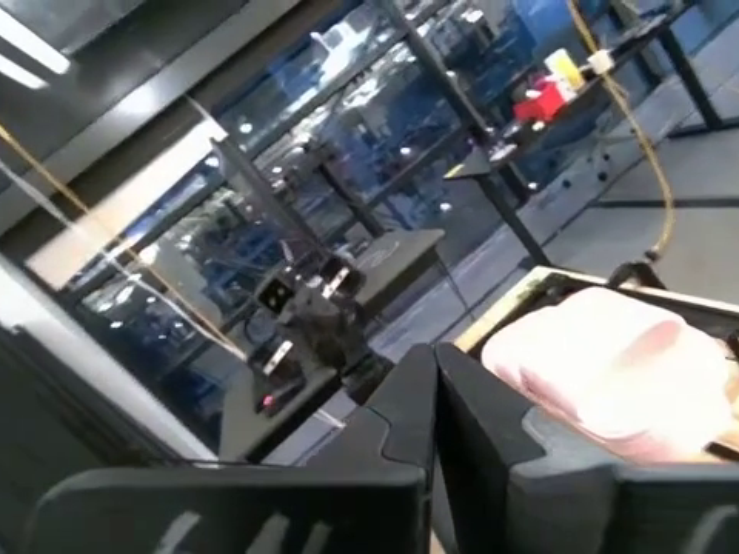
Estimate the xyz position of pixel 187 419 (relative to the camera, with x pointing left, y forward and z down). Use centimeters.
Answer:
(135.9, 378.0, 106.5)

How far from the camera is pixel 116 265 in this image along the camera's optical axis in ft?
12.85

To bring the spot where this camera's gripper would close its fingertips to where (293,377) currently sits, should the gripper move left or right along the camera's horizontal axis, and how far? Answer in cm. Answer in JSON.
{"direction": "left", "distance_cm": 21.6}

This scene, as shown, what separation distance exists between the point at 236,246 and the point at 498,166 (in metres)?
2.25

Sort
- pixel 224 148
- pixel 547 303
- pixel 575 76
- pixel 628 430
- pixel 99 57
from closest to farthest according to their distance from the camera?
1. pixel 628 430
2. pixel 547 303
3. pixel 224 148
4. pixel 575 76
5. pixel 99 57

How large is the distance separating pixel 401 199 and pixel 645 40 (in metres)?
2.10

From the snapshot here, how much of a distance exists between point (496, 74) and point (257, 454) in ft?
12.48

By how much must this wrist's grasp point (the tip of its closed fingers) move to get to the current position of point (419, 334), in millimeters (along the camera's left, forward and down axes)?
(-349, 3492, 397)

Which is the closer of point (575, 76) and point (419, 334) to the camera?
point (575, 76)

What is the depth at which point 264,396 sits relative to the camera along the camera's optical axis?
138.6 cm

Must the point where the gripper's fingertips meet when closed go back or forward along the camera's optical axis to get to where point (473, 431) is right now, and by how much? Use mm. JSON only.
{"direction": "back", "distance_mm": 35}

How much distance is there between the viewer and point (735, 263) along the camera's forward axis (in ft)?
6.67

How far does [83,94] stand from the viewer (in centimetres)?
356.8

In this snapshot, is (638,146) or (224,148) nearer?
(224,148)

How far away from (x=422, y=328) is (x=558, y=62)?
194.2 cm

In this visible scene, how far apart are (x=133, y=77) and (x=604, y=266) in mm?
3401

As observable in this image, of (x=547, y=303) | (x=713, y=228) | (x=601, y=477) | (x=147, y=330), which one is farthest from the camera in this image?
(x=147, y=330)

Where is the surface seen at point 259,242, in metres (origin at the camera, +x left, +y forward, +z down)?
(0.872, 4.032, -0.275)

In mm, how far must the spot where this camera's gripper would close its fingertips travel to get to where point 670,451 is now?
235

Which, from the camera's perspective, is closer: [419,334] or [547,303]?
[547,303]

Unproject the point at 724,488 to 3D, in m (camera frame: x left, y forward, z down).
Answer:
(-0.025, 0.034, 0.015)

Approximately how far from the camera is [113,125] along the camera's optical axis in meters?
3.66

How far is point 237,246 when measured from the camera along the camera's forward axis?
13.227ft

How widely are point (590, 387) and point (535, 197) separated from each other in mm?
4176

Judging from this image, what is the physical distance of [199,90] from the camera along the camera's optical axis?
3867mm

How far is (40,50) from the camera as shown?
214.5cm

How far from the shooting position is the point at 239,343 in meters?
4.17
